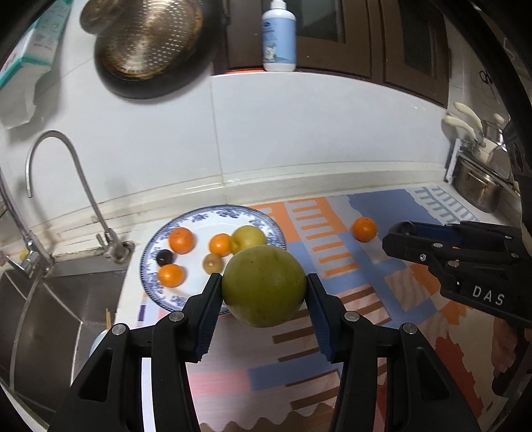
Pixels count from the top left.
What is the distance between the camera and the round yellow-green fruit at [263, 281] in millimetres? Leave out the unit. 99
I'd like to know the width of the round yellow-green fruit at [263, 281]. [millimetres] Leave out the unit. 46
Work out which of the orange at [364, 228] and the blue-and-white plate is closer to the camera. orange
